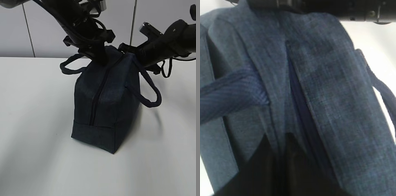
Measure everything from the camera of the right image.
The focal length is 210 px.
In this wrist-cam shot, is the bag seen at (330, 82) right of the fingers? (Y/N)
Y
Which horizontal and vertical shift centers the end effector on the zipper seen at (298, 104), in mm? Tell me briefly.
Just 9 mm right and 29 mm up.
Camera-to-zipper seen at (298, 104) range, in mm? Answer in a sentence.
That's 105 mm.
